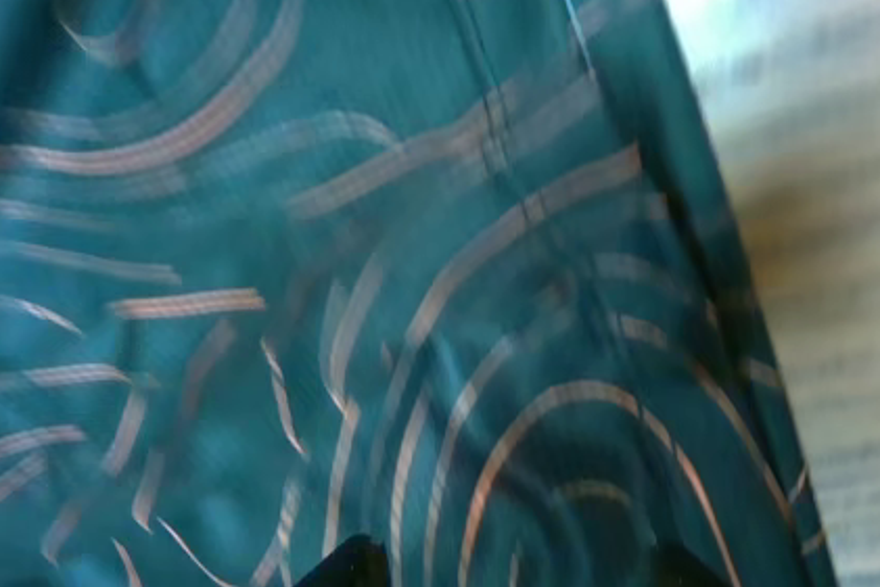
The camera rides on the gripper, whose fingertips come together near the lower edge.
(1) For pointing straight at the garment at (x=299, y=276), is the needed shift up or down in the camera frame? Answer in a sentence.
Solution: Going by the hand-eye camera, the hand must shift toward the garment up.
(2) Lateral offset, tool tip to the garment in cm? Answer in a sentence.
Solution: Measured sideways from the fingers, the position of the garment is 4.4 centimetres left.
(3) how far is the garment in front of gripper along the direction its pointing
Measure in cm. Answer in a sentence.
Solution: Only counting the approach direction, the garment is forward of the fingertip plane by 6.0 centimetres.
